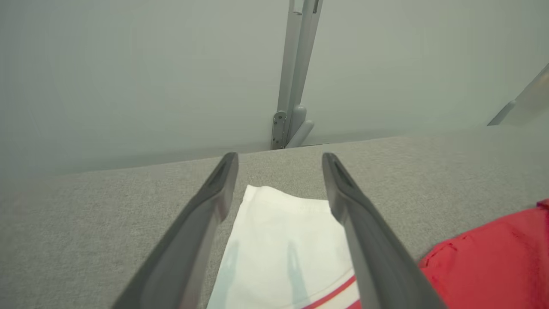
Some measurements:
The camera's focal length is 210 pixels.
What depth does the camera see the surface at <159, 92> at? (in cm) The surface at <159, 92> sits about 44.1 centimeters away.
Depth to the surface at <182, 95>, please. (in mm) Somewhere near 457 millimeters.
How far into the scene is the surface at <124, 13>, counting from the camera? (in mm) Looks like 333 millimeters.
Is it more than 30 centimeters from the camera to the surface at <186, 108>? Yes.
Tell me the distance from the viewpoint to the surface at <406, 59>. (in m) The depth is 0.536 meters.
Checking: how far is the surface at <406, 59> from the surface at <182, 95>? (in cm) The distance is about 56.3 centimeters.
